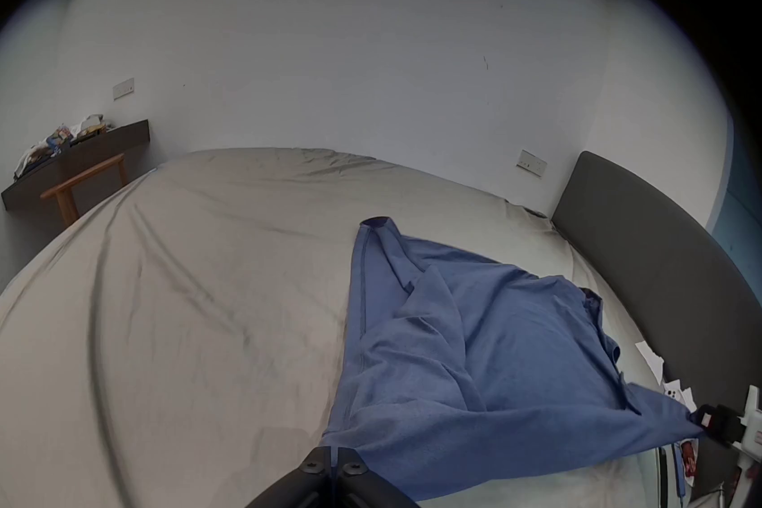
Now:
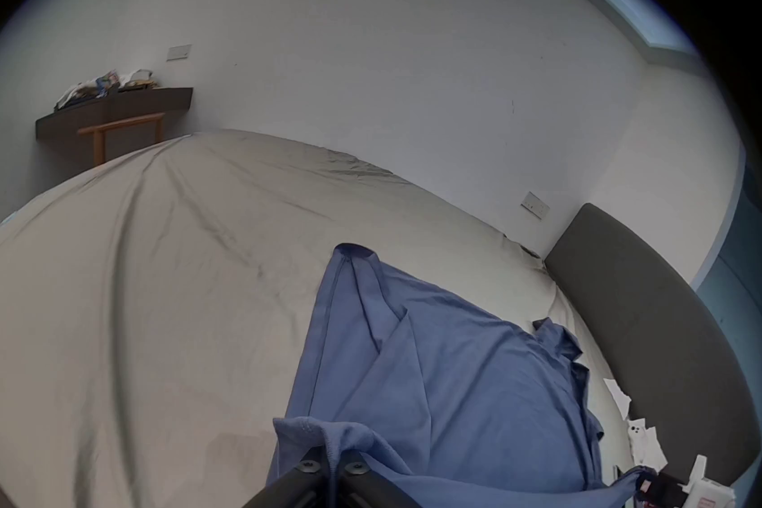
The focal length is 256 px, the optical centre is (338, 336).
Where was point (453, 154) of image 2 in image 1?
[435, 125]
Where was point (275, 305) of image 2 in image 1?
[272, 381]
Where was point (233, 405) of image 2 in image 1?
out of view
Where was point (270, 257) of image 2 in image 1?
[256, 312]
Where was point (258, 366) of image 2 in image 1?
[267, 468]
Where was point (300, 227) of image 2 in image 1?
[285, 258]
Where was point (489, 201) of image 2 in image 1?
[483, 168]
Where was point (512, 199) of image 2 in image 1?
[506, 161]
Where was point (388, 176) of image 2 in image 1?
[372, 163]
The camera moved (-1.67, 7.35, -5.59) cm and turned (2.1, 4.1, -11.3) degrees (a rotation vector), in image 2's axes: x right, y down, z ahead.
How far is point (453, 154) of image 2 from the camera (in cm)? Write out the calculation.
Same point in image 1: (435, 125)
Lens distortion: too large to triangulate
Depth ≈ 96.0 cm
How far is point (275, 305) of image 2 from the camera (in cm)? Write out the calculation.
Same point in image 1: (272, 381)
Lens distortion: small
Corrected for the turn = (272, 381) rotated by (-2.1, -4.1, 11.3) degrees = (243, 376)
Parallax in y = 376 - 305 = 71 px
Pixels from centre = 376 - 336 = 40 px
Depth = (focal length · move down - pixels from centre · move ahead) / parallax = (256 · 7.35 - 40 · (-5.59)) / 71 = (1881.6 - (-223.6)) / 71 = 2105.2 / 71 = 29.7 cm
